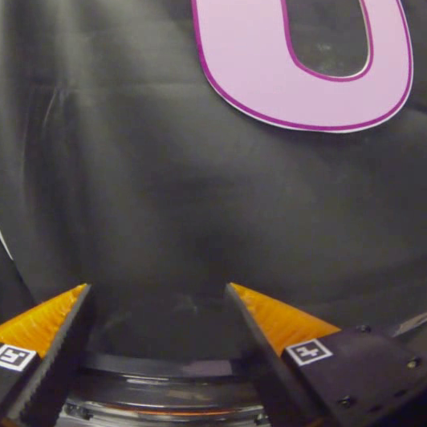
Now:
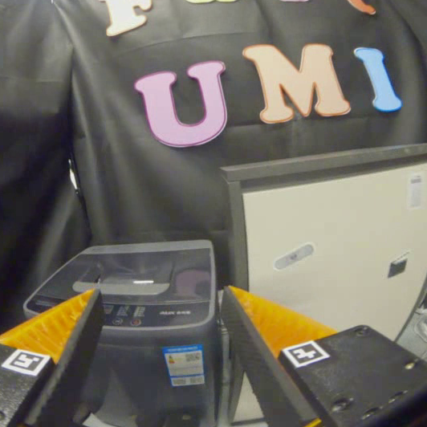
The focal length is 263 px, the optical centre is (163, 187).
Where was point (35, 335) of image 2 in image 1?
on the gripper
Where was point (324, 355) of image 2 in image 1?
on the gripper
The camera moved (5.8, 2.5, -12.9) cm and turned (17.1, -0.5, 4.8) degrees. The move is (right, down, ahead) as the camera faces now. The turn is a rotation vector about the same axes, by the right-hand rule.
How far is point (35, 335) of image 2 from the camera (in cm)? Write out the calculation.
In image 1: it moves with the camera, so can't triangulate
Estimated depth ≈ 8.3 cm
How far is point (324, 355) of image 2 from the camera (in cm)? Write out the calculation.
In image 1: it moves with the camera, so can't triangulate
Estimated depth ≈ 5.4 cm
